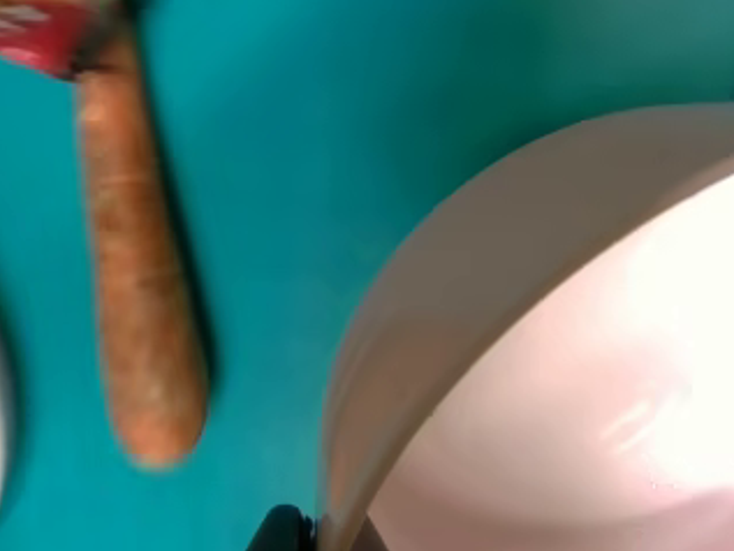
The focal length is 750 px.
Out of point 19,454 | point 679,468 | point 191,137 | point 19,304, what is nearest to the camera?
point 679,468

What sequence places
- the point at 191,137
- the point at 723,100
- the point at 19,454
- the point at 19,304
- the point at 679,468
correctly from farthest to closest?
the point at 19,454 → the point at 19,304 → the point at 191,137 → the point at 723,100 → the point at 679,468

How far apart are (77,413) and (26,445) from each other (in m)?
0.026

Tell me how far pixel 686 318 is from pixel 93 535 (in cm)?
20.4

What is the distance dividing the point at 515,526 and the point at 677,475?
0.114 feet

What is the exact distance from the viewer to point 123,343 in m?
0.193

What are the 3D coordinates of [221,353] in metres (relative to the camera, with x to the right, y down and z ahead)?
(-0.043, 0.023, 0.218)

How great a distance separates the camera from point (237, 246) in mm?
206

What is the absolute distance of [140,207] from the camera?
0.619 ft

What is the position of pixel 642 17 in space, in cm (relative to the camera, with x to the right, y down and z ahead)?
(6.1, -5.8, 17.2)

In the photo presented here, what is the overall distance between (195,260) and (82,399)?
65 mm

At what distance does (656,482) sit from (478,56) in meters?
0.102

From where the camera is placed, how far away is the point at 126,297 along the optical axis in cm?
19.1

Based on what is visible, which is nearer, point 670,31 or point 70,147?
point 670,31

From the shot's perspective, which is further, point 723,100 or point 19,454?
point 19,454

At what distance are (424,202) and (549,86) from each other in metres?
0.041

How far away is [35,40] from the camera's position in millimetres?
158

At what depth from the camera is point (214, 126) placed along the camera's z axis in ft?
0.643

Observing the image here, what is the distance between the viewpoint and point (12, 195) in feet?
0.695

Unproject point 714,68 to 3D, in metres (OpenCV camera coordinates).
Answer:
(0.077, -0.046, 0.173)

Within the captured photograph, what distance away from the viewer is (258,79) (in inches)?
7.50

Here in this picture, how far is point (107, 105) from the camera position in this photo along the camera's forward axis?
0.182 metres

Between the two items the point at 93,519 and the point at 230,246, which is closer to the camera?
the point at 230,246
